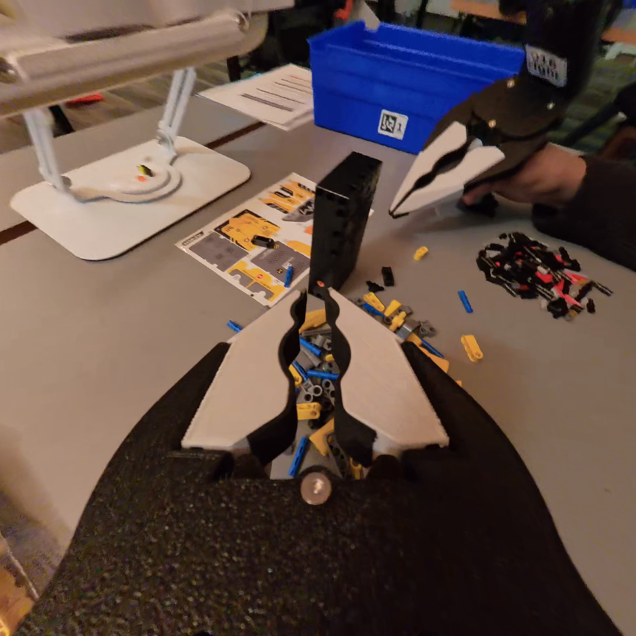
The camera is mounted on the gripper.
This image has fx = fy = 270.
range to the surface at column 607, row 492: 6.9 inches
the surface at column 212, row 118 z-depth: 17.5 inches
the surface at column 618, row 262 / the surface at column 607, row 492 distance: 11.0 inches
depth reading for the surface at column 186, row 94: 11.3 inches
